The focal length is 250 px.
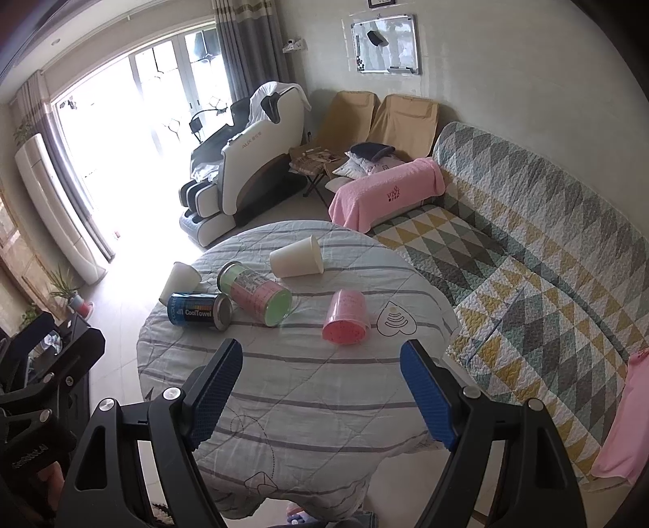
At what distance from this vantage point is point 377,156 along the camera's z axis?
1.343 meters

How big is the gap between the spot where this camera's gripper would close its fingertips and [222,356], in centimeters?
5.4

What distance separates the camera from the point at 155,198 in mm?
2381

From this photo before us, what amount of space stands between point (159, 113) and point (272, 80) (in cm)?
127.2

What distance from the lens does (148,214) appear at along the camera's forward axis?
7.982 feet

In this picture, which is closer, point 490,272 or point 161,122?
point 490,272

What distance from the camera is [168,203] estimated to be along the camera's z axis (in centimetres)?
251.6

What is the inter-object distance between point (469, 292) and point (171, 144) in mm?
2959

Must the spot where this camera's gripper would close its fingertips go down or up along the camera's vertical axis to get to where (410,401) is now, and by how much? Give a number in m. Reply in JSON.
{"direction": "down", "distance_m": 0.132}

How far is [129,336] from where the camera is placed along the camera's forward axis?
133.8cm

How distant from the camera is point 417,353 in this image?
0.102 meters

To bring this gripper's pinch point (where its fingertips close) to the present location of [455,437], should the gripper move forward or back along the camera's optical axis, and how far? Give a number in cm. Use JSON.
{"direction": "back", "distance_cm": 7.2}

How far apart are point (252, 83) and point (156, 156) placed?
130.4 centimetres

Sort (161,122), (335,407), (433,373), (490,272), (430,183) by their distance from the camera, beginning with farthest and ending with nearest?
(161,122) > (430,183) > (490,272) > (335,407) > (433,373)

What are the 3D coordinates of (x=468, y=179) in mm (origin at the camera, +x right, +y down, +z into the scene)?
(728, -482, 1002)

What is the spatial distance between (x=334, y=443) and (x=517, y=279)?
0.985 meters

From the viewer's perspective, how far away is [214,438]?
11.15 inches

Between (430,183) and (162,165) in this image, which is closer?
(430,183)

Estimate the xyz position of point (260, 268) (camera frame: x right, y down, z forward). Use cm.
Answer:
(-12.5, -2.0, 51.5)

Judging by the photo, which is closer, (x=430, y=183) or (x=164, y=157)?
(x=430, y=183)

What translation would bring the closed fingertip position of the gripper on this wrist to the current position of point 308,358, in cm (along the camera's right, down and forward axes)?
(-1.9, 8.4, 23.5)

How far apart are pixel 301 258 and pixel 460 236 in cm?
90.7

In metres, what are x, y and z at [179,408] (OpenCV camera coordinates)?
(-0.048, 0.045, 0.068)

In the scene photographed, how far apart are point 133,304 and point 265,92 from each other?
207.4 centimetres

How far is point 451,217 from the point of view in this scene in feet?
3.663

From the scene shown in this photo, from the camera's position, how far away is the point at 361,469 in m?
0.252

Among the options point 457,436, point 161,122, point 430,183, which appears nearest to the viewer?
point 457,436
